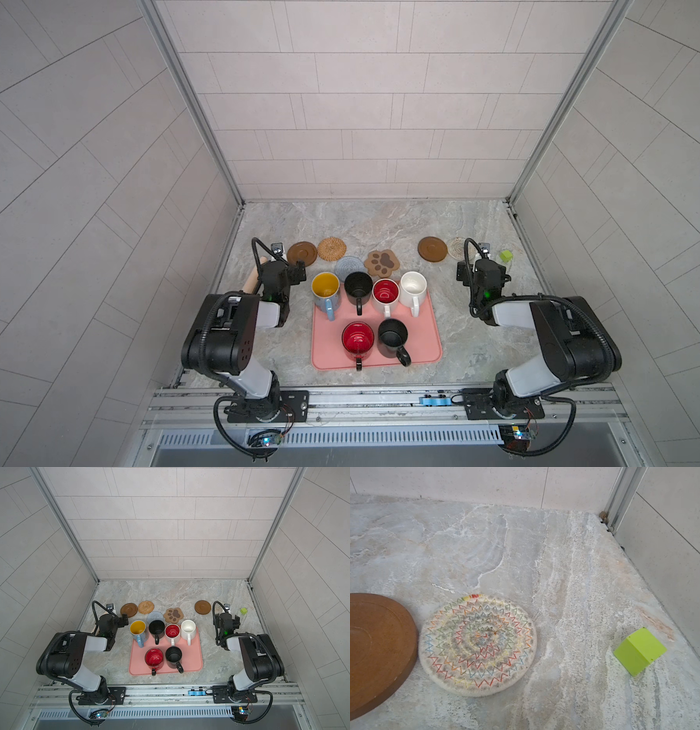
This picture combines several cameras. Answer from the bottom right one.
[request] Ignore everything else; how wide is the whitish crochet round coaster at [477, 645]? Reply in plain English.
[reply] It measures about 0.105 meters.
